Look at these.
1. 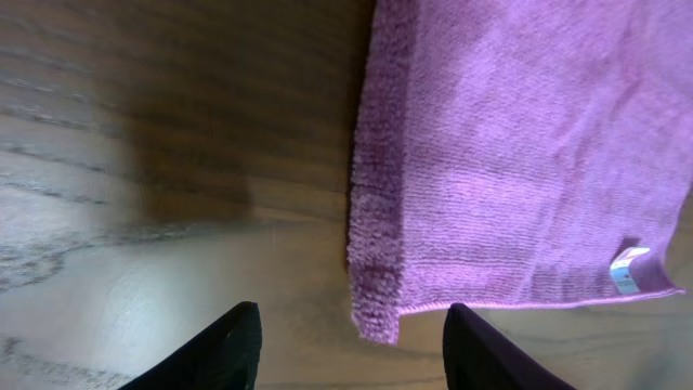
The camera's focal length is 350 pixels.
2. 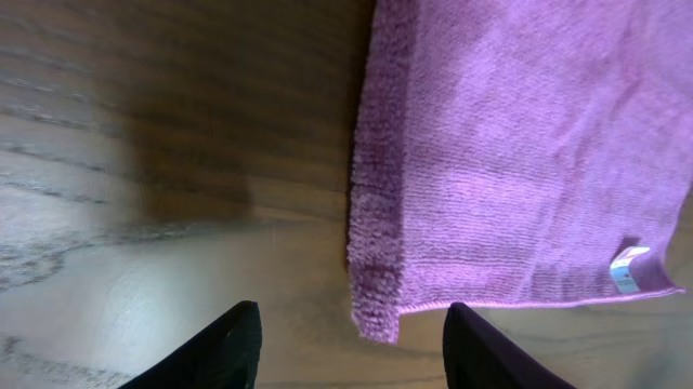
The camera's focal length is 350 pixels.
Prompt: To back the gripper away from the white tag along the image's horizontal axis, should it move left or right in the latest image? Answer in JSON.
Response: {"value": "left"}

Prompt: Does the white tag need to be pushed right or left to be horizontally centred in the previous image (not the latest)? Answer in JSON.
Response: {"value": "left"}

